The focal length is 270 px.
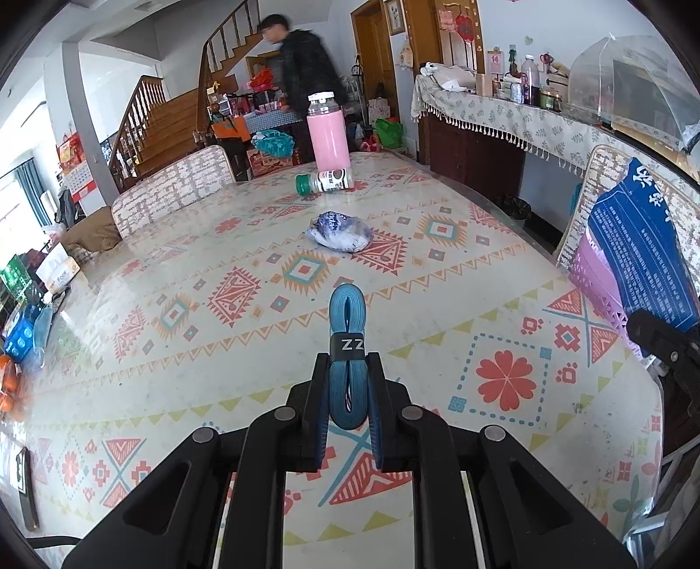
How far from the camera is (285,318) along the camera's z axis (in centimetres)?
26.8

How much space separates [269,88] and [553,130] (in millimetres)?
3025

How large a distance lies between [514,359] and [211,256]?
0.42 m

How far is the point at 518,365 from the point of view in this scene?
0.19 m

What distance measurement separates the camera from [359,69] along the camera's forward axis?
2.83m

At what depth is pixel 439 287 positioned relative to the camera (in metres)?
0.27

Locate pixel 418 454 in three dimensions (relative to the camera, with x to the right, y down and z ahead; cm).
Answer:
(2.0, 4.6, 6.4)

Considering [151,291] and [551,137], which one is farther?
[551,137]

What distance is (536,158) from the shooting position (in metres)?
1.26

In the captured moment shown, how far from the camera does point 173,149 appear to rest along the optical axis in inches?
103.94

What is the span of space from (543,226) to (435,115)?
1009 mm

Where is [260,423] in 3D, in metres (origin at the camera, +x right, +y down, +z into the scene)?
(-0.027, 0.040, 0.072)

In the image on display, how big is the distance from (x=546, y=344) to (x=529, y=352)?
2.2cm

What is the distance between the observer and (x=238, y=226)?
44.3 cm

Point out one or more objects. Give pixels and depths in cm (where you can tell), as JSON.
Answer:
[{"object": "carton", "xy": [643, 254]}, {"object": "crumpled blue-white bag", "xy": [341, 232], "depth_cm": 31.9}, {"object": "patterned table", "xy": [175, 341], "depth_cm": 26.6}, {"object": "toppled green-capped bottle", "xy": [325, 180], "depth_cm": 45.3}, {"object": "tall pink flask", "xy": [328, 133], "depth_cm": 44.6}, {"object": "folded blue strap", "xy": [346, 345], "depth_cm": 11.2}]

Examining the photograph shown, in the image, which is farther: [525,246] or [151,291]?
[151,291]

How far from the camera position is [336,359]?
109 millimetres

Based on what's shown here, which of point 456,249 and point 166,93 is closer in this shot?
point 456,249
